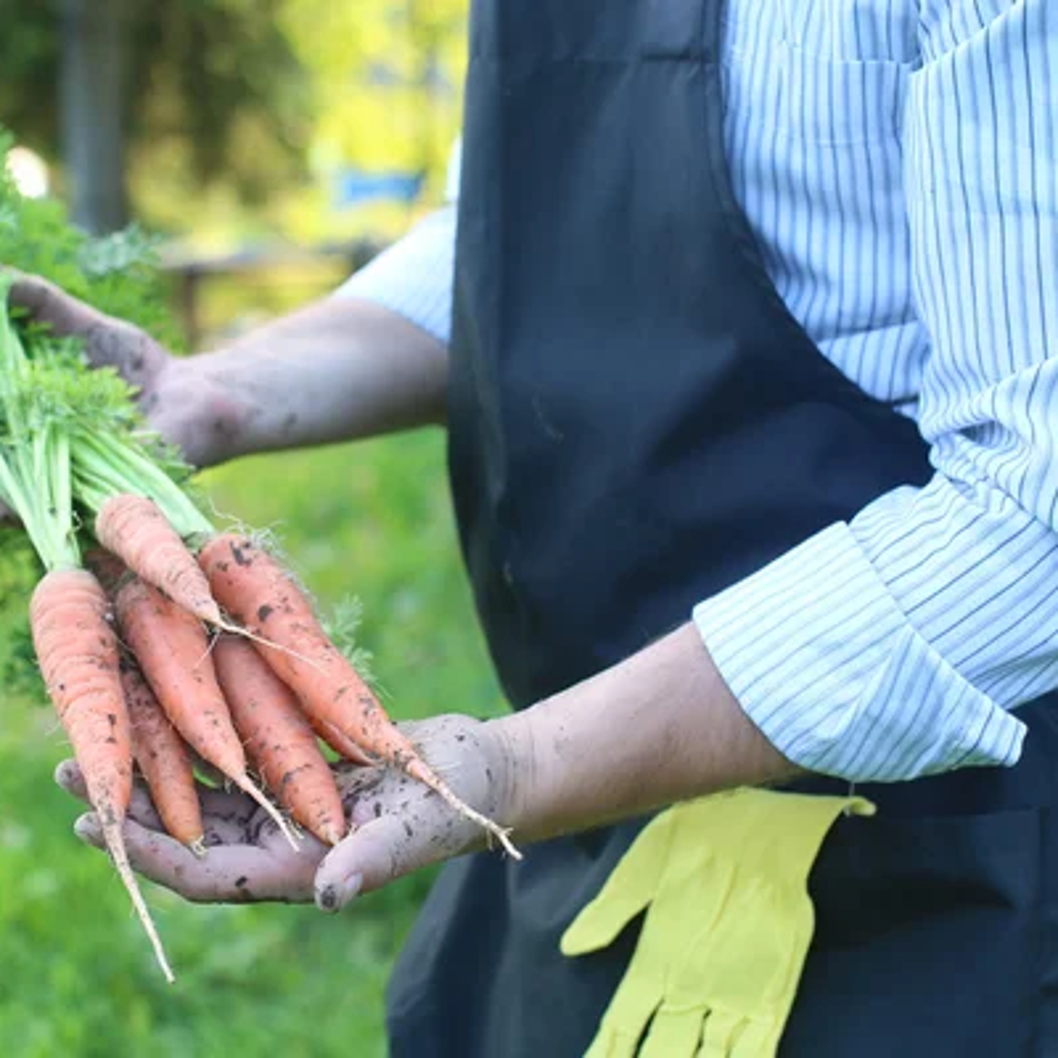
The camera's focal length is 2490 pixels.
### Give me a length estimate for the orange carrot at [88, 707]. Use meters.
0.170 m

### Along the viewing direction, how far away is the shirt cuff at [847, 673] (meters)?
0.890 m

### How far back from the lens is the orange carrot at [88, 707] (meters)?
0.993 m

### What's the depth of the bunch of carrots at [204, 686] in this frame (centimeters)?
101.8 cm

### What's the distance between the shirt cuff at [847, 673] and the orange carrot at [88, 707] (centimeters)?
30.5 cm

